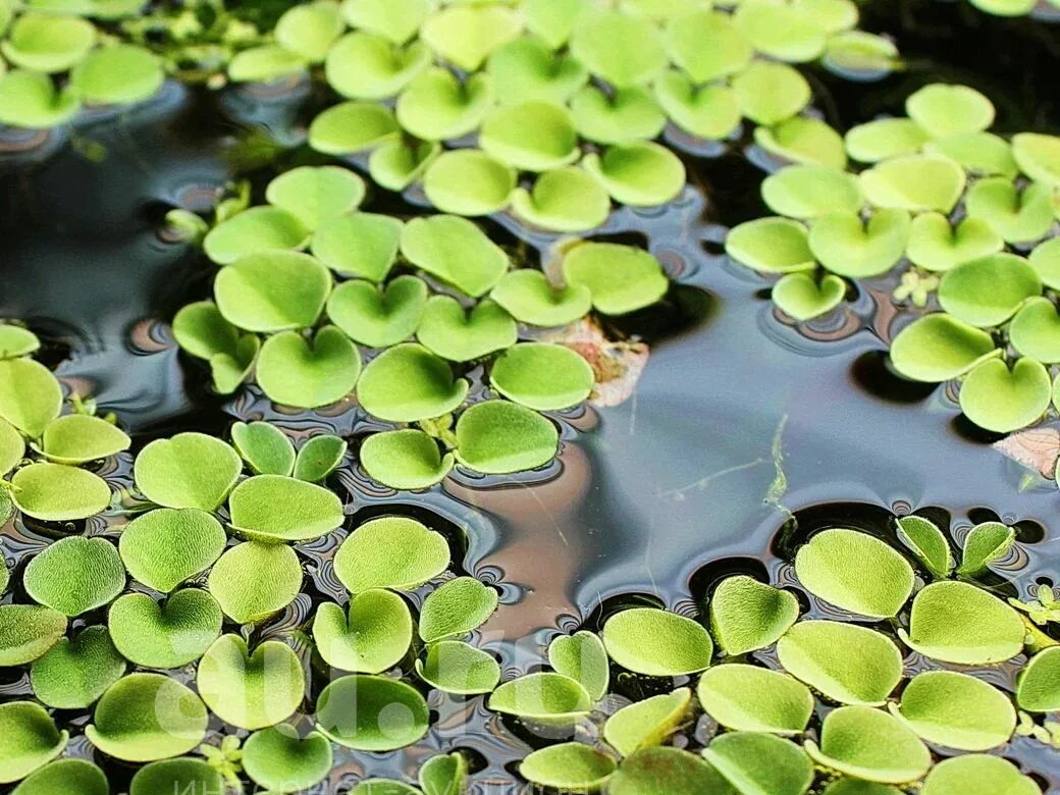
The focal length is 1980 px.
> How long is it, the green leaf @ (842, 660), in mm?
14 millimetres
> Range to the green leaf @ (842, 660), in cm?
21.5 centimetres
